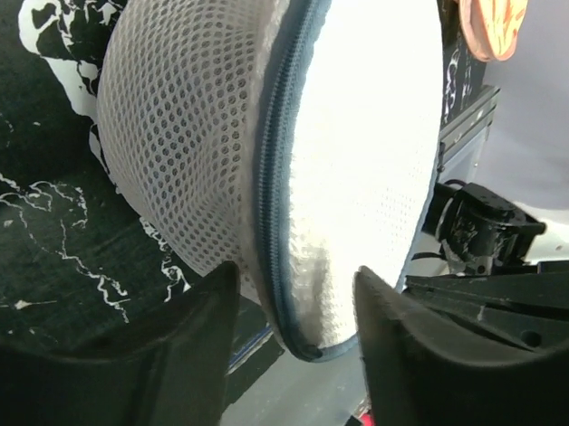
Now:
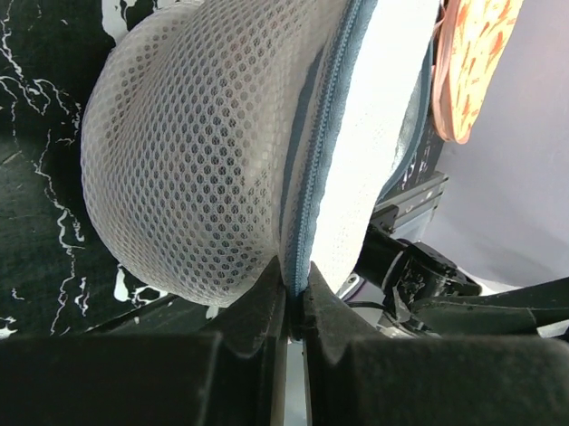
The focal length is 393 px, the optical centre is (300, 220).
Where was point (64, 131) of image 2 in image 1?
[75, 215]
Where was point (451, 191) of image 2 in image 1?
[506, 104]
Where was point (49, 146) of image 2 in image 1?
[66, 233]
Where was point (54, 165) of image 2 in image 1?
[78, 246]
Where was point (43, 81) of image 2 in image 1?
[39, 183]
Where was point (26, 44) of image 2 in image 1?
[11, 159]
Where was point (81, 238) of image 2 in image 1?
[124, 292]
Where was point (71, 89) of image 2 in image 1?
[66, 178]
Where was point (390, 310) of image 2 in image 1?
[446, 260]
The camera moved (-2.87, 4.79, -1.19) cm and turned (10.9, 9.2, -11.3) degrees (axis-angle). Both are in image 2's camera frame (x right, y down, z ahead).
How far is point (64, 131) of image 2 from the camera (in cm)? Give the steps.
In image 1: (75, 215)
Lens distortion: small
Without the rotation = (75, 215) rotated by (-10.9, -9.2, 11.3) degrees = (-21, 237)
Disparity in y = 237 - 131 = 106 px
Pixels from centre = 237 - 220 = 17 px
Depth = (focal length · move down - pixels from centre · move ahead) / disparity = (393 · 4.79 - 17 · (-1.19)) / 106 = (1882.47 - (-20.23)) / 106 = 1902.7 / 106 = 17.9 cm
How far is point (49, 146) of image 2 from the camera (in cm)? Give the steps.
In image 1: (66, 233)
Lens distortion: small
Without the rotation = (66, 233) rotated by (-10.9, -9.2, 11.3) degrees = (-39, 255)
Disparity in y = 255 - 146 = 109 px
Pixels from centre = 255 - 220 = 35 px
Depth = (focal length · move down - pixels from centre · move ahead) / disparity = (393 · 4.79 - 35 · (-1.19)) / 109 = (1882.47 - (-41.65)) / 109 = 1924.12 / 109 = 17.7 cm
